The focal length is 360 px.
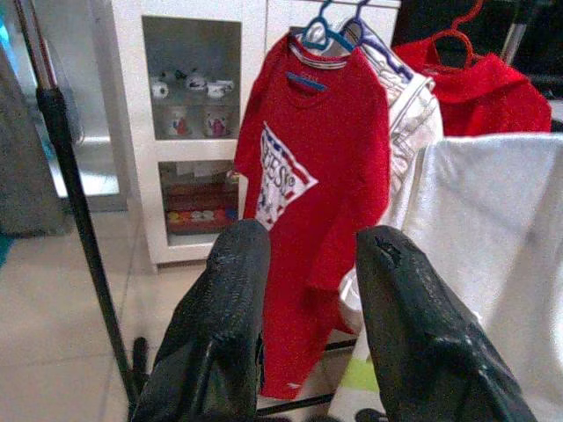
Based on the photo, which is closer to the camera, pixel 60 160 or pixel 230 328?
pixel 230 328

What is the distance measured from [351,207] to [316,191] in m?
0.07

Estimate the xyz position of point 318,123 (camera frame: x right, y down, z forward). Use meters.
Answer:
(0.046, -0.122, 0.498)

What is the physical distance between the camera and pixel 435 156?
0.37 metres

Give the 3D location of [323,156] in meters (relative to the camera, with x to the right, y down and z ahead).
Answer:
(0.052, -0.075, 0.492)

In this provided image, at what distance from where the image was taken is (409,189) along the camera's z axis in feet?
1.26

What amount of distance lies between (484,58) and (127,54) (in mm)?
784

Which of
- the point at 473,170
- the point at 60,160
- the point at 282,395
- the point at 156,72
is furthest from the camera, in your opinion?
the point at 156,72

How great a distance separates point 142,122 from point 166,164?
0.512 ft

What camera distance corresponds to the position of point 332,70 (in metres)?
0.48

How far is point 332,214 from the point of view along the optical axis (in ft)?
1.59

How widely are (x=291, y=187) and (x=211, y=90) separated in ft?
2.01

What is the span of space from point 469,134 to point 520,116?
73mm

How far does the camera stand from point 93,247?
59.2 cm

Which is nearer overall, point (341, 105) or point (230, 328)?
point (230, 328)

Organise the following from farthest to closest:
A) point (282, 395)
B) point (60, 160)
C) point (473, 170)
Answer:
point (282, 395), point (60, 160), point (473, 170)

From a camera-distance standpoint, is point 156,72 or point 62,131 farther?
point 156,72

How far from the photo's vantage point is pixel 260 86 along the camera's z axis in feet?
2.17

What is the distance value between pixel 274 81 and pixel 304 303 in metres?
0.38

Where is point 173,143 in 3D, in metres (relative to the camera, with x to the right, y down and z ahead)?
(-0.318, -0.192, 1.013)

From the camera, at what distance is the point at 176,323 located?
0.07 metres

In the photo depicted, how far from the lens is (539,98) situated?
529mm

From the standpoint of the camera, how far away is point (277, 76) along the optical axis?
598mm
